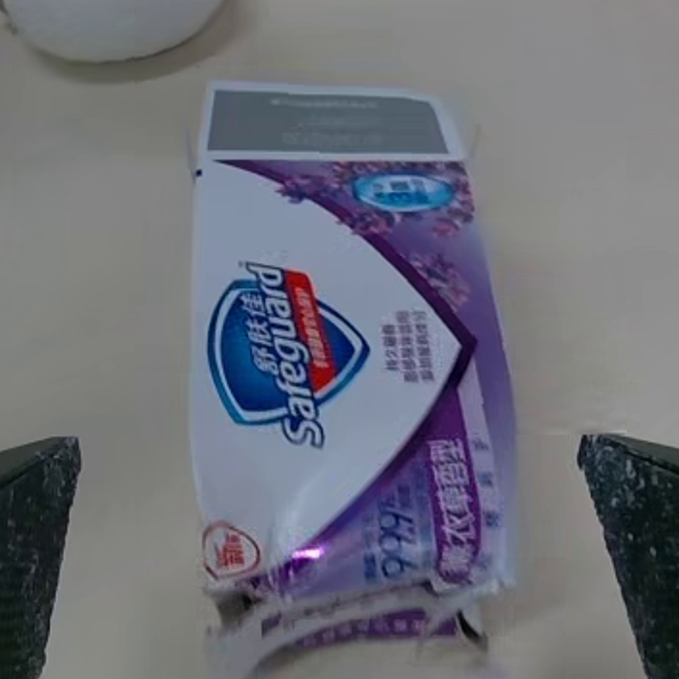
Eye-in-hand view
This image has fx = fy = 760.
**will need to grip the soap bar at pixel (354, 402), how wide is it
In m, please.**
About 0.054 m.

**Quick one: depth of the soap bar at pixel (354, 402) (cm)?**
About 12.6 cm.

